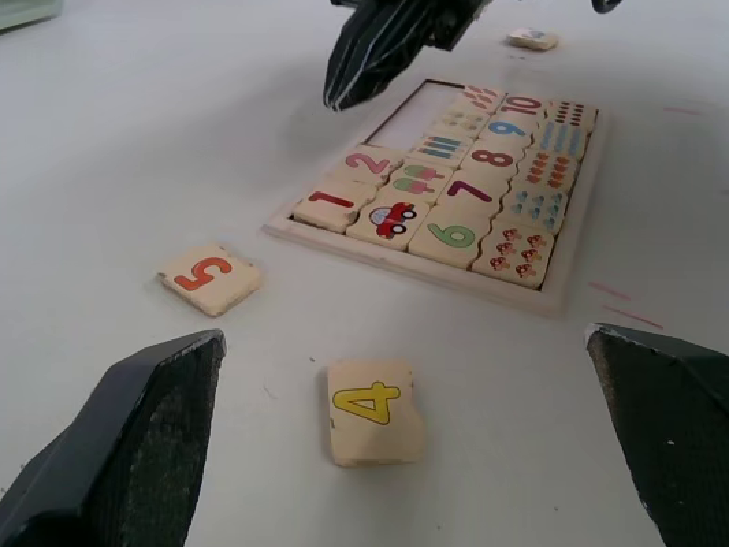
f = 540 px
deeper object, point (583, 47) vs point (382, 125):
Point (583, 47).
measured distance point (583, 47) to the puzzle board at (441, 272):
316 millimeters.
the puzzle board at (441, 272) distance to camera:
219 millimeters.
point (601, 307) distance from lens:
209 millimeters.
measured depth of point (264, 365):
183 millimeters.
